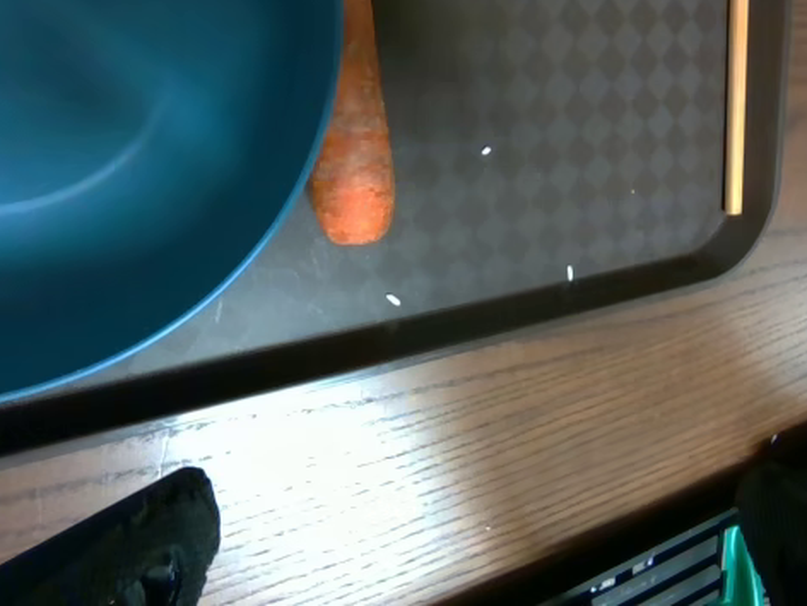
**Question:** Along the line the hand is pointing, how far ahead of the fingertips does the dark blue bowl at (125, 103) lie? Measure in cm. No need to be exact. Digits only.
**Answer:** 11

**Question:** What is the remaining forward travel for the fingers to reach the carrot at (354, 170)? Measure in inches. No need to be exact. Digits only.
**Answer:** 4

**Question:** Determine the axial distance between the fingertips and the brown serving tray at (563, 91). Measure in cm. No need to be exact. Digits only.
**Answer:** 17

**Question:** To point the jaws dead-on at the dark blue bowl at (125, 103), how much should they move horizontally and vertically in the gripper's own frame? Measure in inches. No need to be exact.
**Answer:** left: 4, then up: 2

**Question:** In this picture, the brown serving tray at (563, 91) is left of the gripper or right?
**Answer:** right

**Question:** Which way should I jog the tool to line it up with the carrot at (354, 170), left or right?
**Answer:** left

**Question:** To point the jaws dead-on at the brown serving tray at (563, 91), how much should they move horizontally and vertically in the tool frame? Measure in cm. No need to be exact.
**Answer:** right: 4, then up: 5

